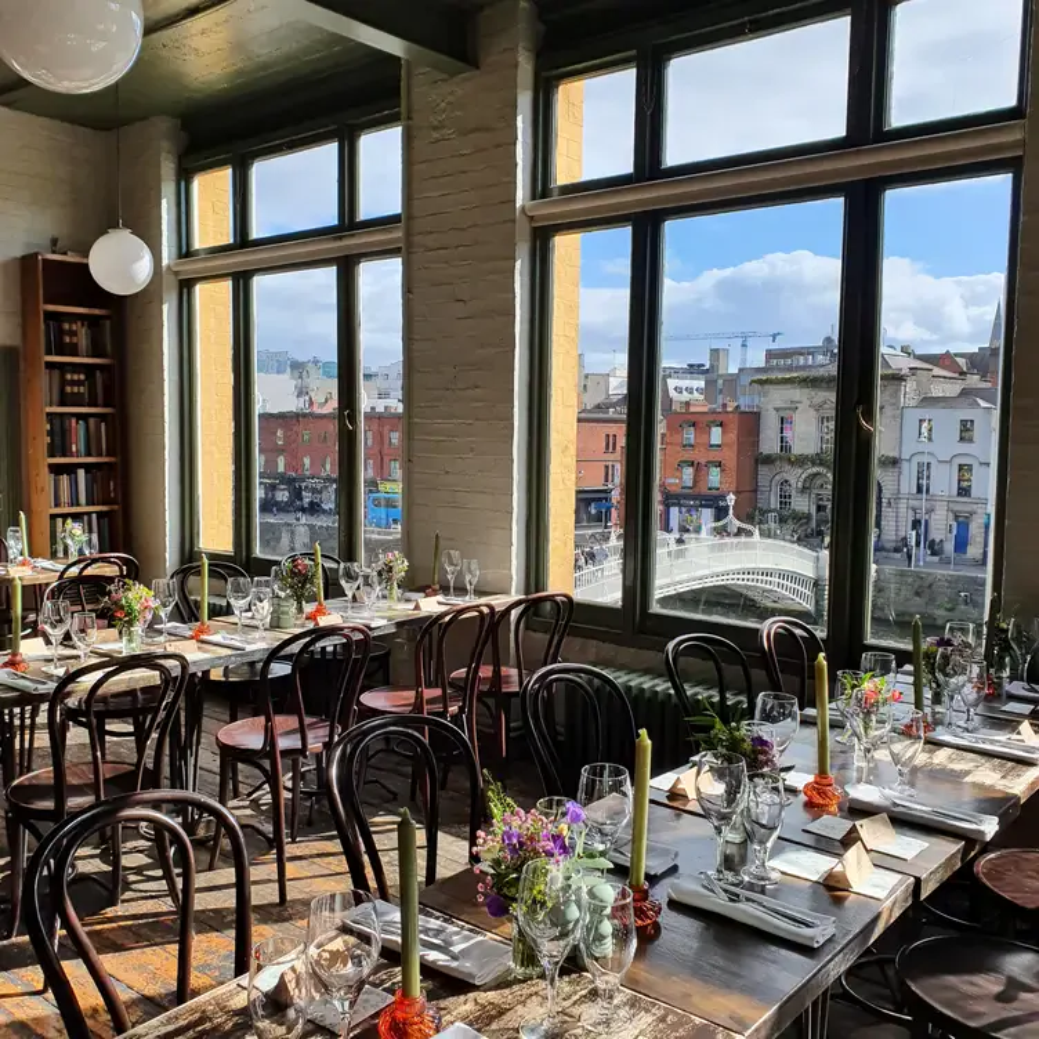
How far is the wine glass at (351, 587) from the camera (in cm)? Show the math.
Edges: (350, 561), (350, 613)
True span ≈ 23.5 cm
Span in the image = 613 - 561 = 52 px
Focal length ≈ 1040 px
Distance from the camera = focal length * true span / span in the image = 1040 * 23.5 / 52 = 470.0 cm
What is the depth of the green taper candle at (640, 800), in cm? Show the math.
Edges: (644, 728), (636, 891)
True span ≈ 26.4 cm
Span in the image = sqrt((644 - 636)^2 + (891 - 728)^2) = 163 px
Distance from the camera = focal length * true span / span in the image = 1040 * 26.4 / 163 = 168.4 cm
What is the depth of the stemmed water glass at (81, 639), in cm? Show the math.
Edges: (84, 611), (84, 660)
True span ≈ 16.9 cm
Span in the image = 660 - 611 = 49 px
Distance from the camera = focal length * true span / span in the image = 1040 * 16.9 / 49 = 358.7 cm
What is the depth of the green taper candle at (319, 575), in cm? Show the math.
Edges: (316, 542), (320, 607)
True span ≈ 28.1 cm
Span in the image = sqrt((320 - 316)^2 + (607 - 542)^2) = 65 px
Distance from the camera = focal length * true span / span in the image = 1040 * 28.1 / 65 = 449.6 cm
